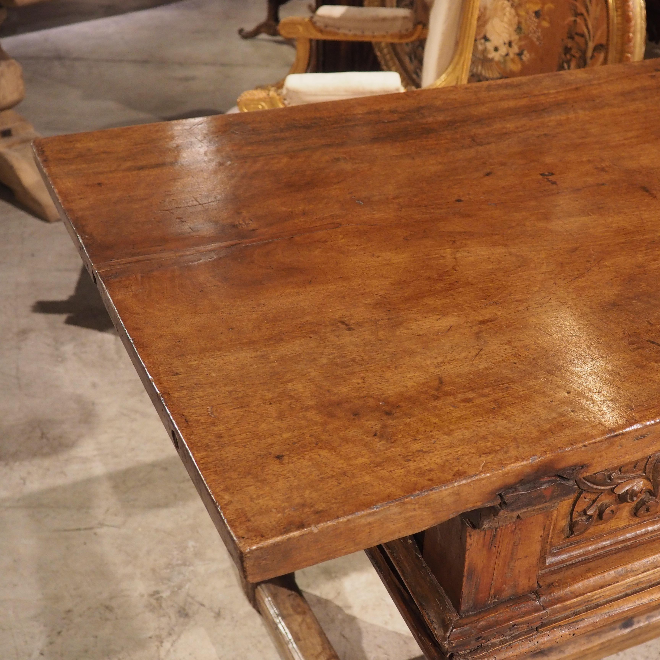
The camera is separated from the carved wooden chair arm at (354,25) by 3.06 m.
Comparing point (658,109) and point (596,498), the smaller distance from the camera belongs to point (596,498).
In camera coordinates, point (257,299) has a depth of 1.95 m.
